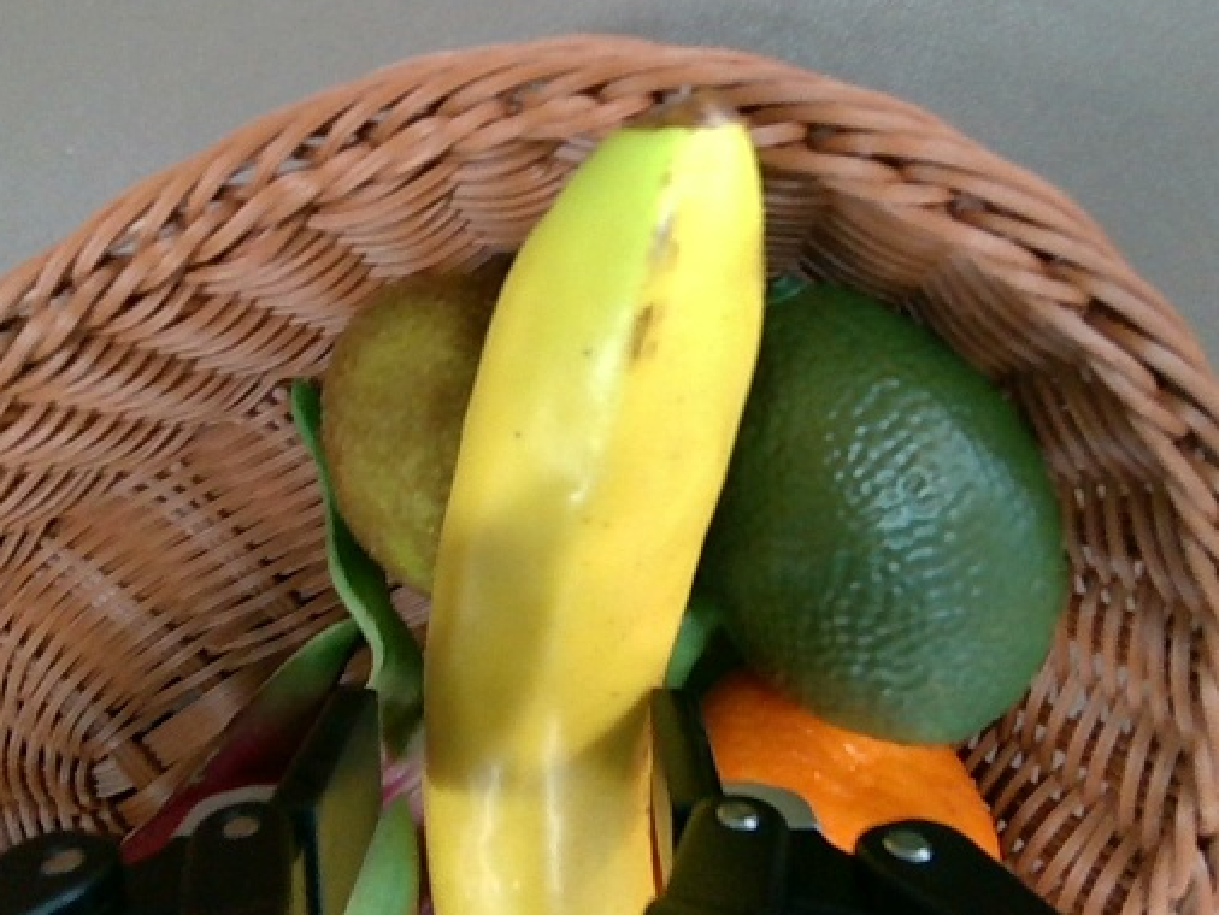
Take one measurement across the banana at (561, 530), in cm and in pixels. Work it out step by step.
Real size ≈ 4.1 cm
Edge pixels: (446, 508), (696, 556)
Size in the image = √((696 − 446)² + (556 − 508)²) = 255 px
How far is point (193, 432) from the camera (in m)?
0.221
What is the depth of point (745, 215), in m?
0.134
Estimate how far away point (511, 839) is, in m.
0.149
